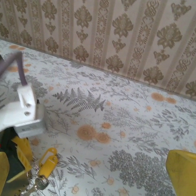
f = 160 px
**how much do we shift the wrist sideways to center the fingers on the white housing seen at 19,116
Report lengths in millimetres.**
left: 84 millimetres

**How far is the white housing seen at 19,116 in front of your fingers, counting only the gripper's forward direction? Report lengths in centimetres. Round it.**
10 centimetres

